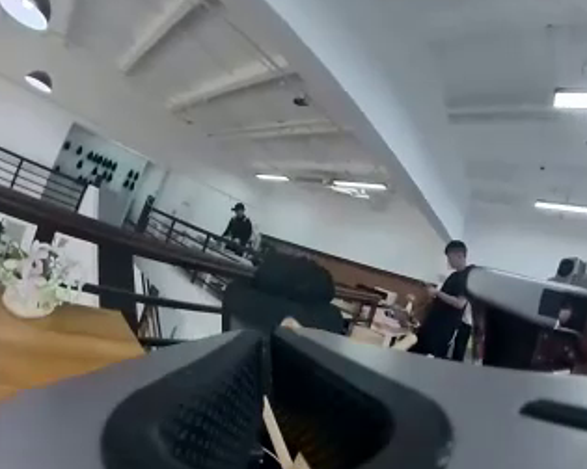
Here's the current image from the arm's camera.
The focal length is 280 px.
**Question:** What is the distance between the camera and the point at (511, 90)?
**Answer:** It's 8.6 ft away.

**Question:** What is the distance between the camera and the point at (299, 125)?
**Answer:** It's 16.1 ft away.

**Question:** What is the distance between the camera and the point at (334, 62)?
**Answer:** It's 4.8 ft away.

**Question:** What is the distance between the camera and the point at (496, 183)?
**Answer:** It's 14.6 ft away.

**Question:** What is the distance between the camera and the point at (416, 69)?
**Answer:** It's 7.9 ft away.

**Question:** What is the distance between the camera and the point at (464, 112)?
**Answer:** It's 10.5 ft away.

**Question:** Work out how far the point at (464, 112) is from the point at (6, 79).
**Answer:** Estimated: 26.0 ft.

